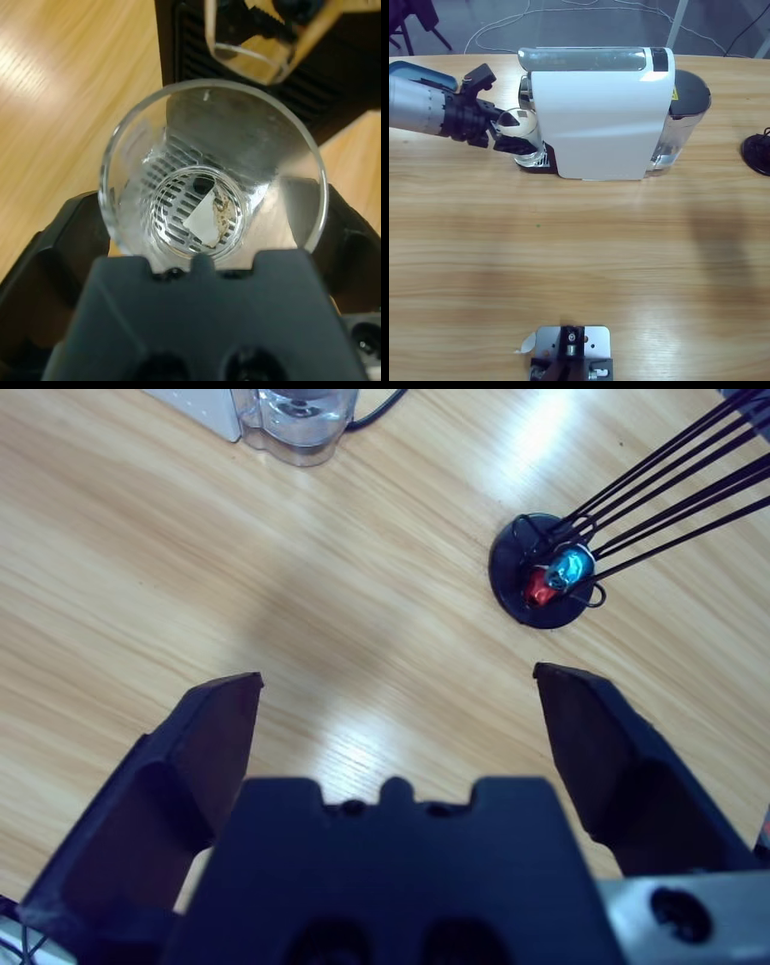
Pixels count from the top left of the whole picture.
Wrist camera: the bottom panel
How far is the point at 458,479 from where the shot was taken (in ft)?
1.089

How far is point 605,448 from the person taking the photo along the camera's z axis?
37.1 cm

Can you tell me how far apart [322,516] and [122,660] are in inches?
7.64

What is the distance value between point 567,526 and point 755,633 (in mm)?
284

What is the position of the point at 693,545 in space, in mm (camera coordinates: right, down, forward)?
(336, -167, 395)

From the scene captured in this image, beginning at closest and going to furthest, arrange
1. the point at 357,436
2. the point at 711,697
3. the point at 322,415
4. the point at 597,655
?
1. the point at 322,415
2. the point at 357,436
3. the point at 597,655
4. the point at 711,697

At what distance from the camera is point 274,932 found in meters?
0.040

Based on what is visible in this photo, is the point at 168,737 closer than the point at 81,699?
Yes

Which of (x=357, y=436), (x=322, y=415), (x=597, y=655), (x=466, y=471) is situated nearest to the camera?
(x=322, y=415)

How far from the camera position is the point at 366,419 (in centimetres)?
30.8

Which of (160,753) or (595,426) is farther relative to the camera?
(595,426)

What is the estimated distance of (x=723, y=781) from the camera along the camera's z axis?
15.60 inches

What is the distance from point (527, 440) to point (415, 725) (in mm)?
303

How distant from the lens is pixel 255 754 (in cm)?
28.4

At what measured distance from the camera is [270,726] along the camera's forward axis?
28.7cm

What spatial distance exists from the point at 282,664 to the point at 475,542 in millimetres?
208

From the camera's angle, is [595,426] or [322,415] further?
[595,426]

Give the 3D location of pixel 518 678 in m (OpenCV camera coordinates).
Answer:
(0.119, -0.014, 0.341)

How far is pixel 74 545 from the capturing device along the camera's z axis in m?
0.259

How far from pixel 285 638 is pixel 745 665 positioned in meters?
0.512

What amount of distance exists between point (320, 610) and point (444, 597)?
112 millimetres

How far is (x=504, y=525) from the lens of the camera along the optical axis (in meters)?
0.342

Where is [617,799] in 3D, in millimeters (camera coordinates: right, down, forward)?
(51, 24, 81)
